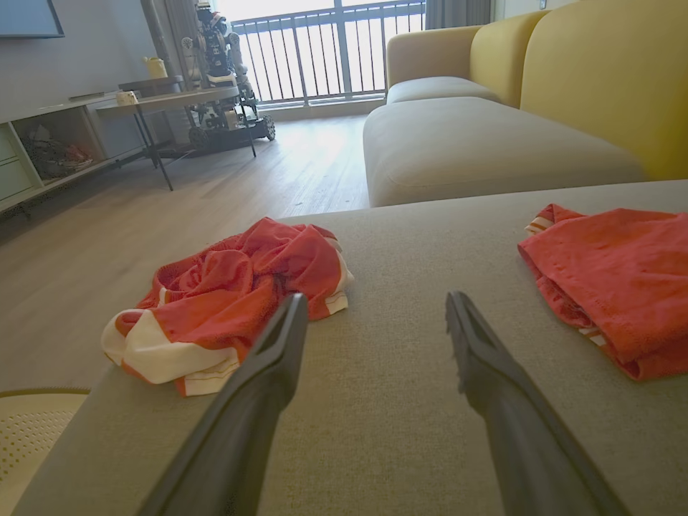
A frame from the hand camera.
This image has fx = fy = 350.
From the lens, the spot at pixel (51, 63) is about 2328 mm away.
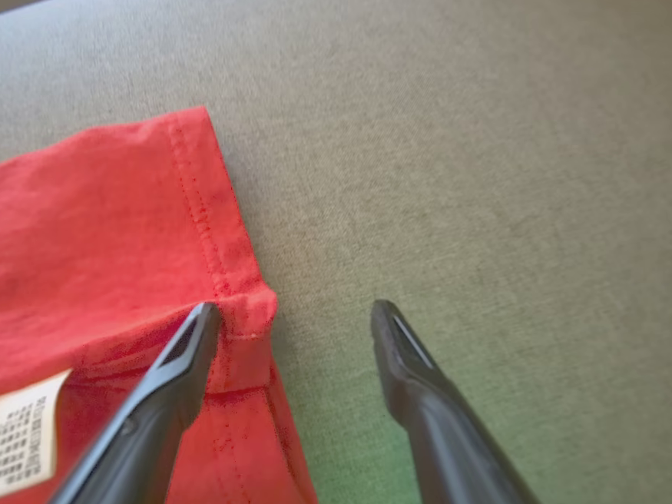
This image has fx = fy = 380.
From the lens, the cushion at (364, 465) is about 116 mm away.
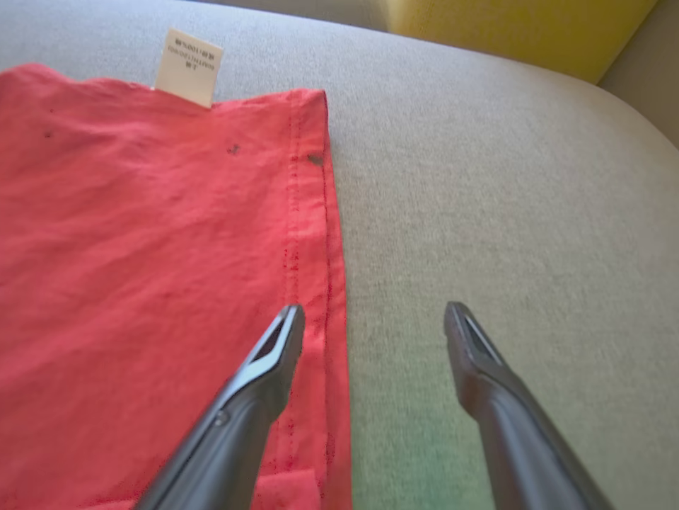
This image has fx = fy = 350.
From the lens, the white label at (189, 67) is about 180 mm away.
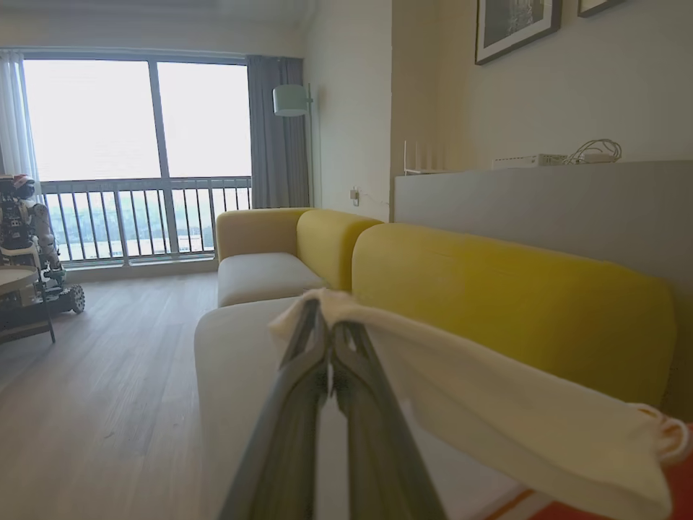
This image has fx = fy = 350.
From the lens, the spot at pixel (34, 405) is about 1326 mm away.
